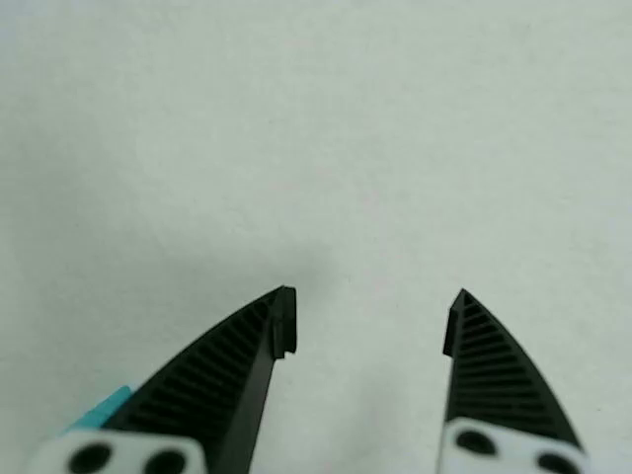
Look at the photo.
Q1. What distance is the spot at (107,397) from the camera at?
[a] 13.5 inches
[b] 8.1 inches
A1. [b]

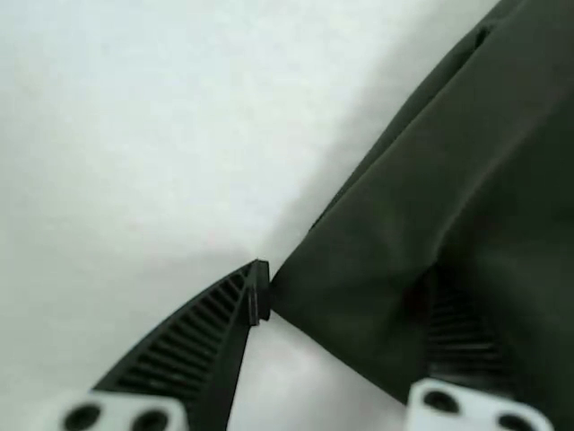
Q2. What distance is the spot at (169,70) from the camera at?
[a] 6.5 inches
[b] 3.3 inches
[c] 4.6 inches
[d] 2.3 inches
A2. [c]

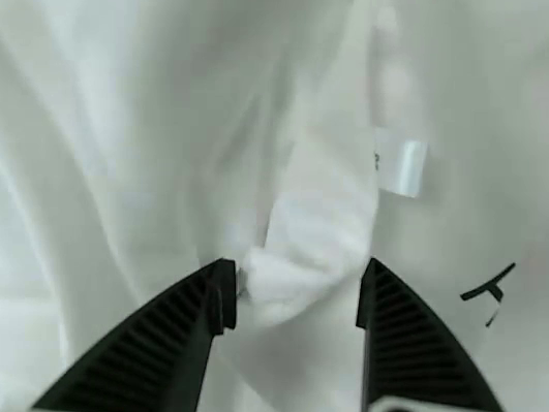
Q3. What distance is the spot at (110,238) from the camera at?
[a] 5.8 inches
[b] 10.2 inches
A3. [a]

